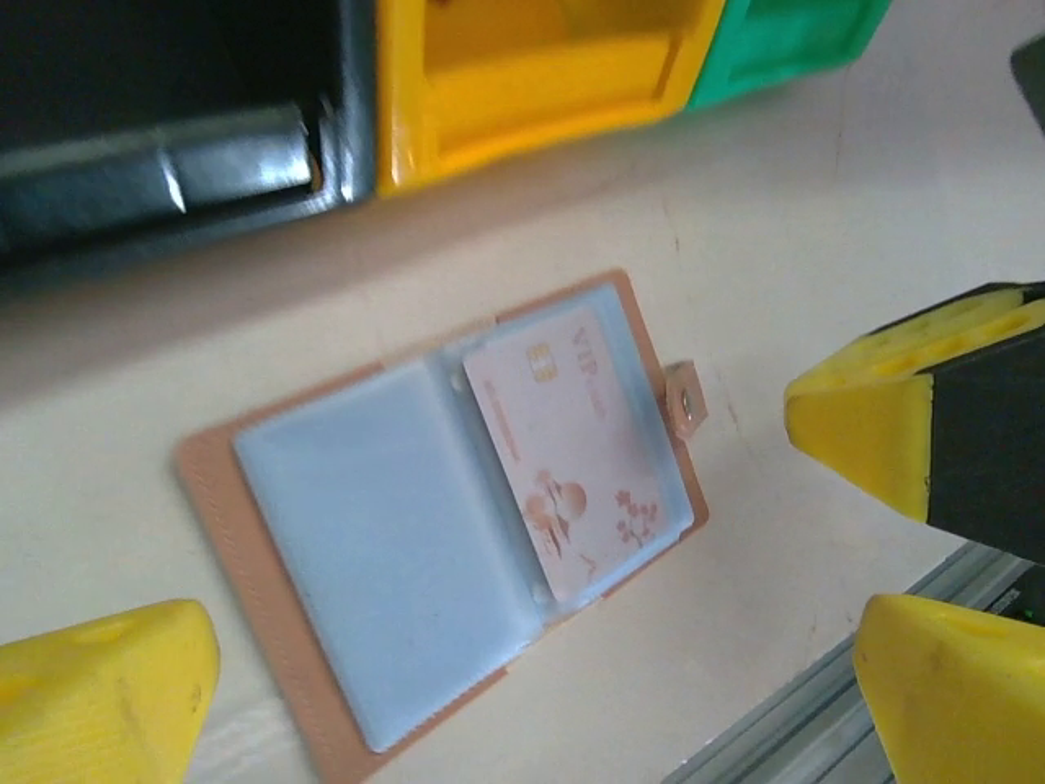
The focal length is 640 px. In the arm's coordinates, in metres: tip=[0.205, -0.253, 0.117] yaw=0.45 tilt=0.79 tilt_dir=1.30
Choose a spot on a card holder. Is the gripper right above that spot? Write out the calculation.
Card holder: pixel (356, 498)
Spot straight below the gripper: (338, 556)
Error right in the picture ≈ 0.005 m
Error up in the picture ≈ 0.014 m
Picture right, in the arm's axes = (cos(yaw), sin(yaw)) = (cos(0.45), sin(0.45)) = (0.900, 0.435)
Picture up, in the arm's axes = (-sin(yaw), cos(yaw)) = (-0.435, 0.900)
Move = error right * picture right + error up * picture up = 0.005 * (0.900, 0.435) + 0.014 * (-0.435, 0.900) = (-0.002, 0.015) m
Target = tip + move = (0.205, -0.253) + (-0.002, 0.015) = (0.203, -0.238) m
Distance to move = sqrt((-0.002)^2 + 0.015^2) = 0.015 m
Lined up (within 0.02 m)? 0.015 < 0.02, so yes
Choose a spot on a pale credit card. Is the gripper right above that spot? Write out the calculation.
Pale credit card: pixel (546, 384)
Spot straight below the gripper: (338, 556)
Error right in the picture ≈ 0.066 m
Error up in the picture ≈ 0.050 m
Picture right, in the arm's axes = (cos(yaw), sin(yaw)) = (cos(0.45), sin(0.45)) = (0.900, 0.435)
Picture up, in the arm's axes = (-sin(yaw), cos(yaw)) = (-0.435, 0.900)
Move = error right * picture right + error up * picture up = 0.066 * (0.900, 0.435) + 0.050 * (-0.435, 0.900) = (0.038, 0.074) m
Target = tip + move = (0.205, -0.253) + (0.038, 0.074) = (0.243, -0.179) m
Distance to move = sqrt(0.038^2 + 0.074^2) = 0.083 m
Lined up (within 0.02 m)? 0.083 >= 0.02, so no
